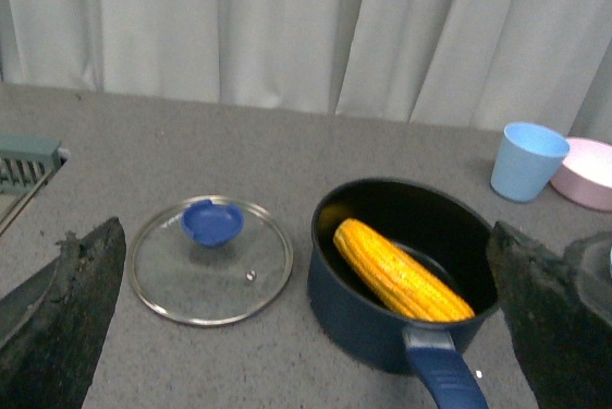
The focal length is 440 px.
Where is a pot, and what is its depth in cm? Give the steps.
Pixel: (424, 220)
Edge pixels: (397, 373), (409, 181)
Apparent size = √((409 − 397)² + (373 − 181)²) = 192 px
Actual size ≈ 17.9 cm
Depth = focal length × actual size ÷ apparent size = 440 × 17.9 ÷ 192 = 41.0 cm
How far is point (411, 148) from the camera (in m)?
0.67
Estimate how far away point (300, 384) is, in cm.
34.9
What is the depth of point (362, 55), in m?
0.66
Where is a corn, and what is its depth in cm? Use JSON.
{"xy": [407, 288], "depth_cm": 36.1}
